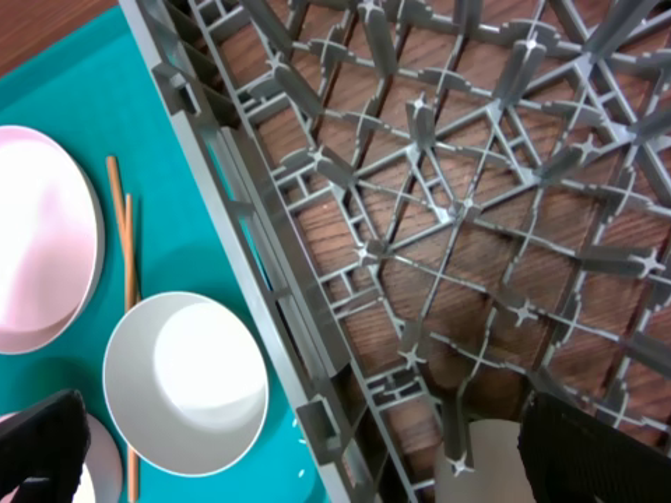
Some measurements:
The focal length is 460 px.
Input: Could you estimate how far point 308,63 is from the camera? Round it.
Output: 31 cm.
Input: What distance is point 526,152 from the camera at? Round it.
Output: 28 cm.
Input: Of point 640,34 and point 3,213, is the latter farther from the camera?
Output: Yes.
